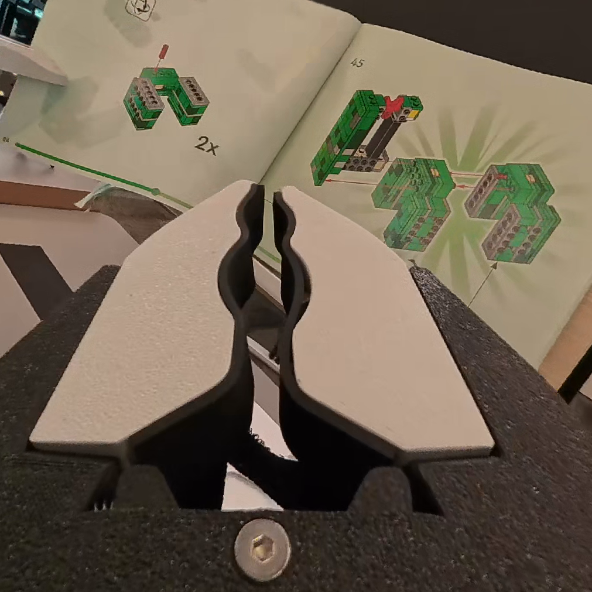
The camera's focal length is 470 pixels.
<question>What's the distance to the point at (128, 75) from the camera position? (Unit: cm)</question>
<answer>The range from the camera to the point at (128, 75) is 28.4 cm.</answer>
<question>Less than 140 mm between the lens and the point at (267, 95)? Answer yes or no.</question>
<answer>no</answer>
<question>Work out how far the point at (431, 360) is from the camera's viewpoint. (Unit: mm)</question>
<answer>The point at (431, 360) has a depth from the camera of 80 mm.</answer>
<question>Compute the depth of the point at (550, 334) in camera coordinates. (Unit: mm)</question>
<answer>The point at (550, 334) lies at roughly 238 mm from the camera.</answer>
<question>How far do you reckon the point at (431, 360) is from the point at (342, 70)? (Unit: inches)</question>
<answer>As the crow flies, the point at (431, 360) to the point at (342, 70) is 11.0 in.</answer>
